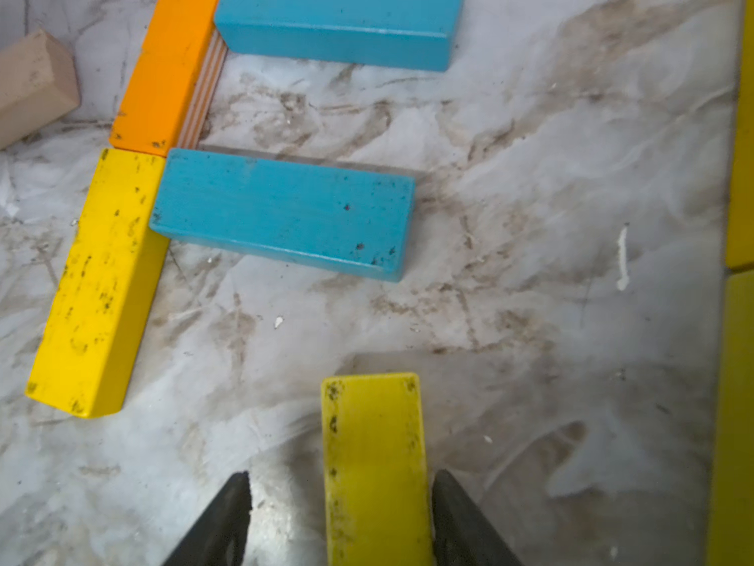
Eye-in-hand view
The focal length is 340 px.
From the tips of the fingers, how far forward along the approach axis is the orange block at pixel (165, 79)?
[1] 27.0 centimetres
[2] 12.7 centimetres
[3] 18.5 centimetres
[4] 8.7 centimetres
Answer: 4
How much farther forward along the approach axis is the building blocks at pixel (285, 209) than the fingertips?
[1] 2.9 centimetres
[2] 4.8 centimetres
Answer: 2
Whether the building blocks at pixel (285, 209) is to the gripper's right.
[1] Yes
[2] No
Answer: 2
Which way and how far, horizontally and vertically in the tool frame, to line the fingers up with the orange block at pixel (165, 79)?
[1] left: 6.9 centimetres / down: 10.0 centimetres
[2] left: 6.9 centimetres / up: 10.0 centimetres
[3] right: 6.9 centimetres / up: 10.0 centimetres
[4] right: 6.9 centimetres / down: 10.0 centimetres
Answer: 2
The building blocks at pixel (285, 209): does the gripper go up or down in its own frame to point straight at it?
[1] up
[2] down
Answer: 1
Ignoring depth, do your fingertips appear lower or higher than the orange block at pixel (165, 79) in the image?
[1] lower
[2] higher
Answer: 1
